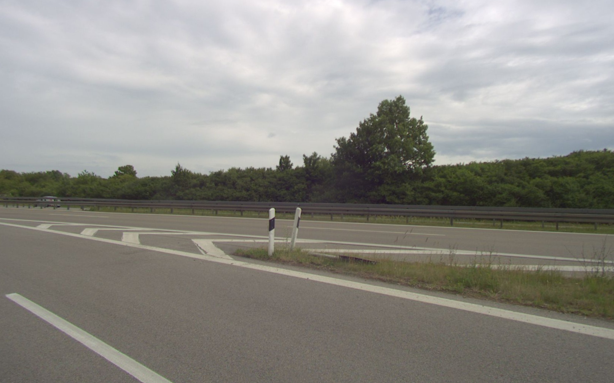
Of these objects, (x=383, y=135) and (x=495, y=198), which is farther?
(x=383, y=135)

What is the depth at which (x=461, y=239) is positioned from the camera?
40.2 ft

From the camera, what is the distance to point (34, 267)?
23.4 ft

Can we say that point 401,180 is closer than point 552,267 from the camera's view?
No

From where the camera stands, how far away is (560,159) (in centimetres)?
3622

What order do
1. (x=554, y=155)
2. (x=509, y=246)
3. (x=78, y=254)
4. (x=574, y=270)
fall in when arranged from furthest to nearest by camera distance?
1. (x=554, y=155)
2. (x=509, y=246)
3. (x=78, y=254)
4. (x=574, y=270)

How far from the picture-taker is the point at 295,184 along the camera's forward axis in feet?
145

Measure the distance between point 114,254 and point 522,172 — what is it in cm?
3687

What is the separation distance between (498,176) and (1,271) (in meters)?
36.5

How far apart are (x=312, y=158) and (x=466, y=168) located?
16.9m

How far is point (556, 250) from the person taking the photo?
997 cm

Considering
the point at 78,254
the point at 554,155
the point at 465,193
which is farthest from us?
the point at 554,155

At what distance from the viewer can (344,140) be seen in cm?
4089

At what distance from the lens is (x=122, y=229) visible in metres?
14.4

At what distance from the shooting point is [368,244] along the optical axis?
1073 cm

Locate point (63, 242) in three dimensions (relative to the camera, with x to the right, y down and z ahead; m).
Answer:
(-7.27, 1.49, 10.85)

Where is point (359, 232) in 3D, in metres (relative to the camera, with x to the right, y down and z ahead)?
(1.96, 1.48, 14.37)

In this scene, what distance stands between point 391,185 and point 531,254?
30482 mm

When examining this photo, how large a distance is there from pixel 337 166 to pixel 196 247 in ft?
105

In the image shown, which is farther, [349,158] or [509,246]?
[349,158]

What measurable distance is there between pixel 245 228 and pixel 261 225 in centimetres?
206

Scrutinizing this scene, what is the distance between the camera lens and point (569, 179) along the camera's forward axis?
106 feet

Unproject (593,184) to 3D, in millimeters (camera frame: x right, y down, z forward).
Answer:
(22541, -550, 31738)
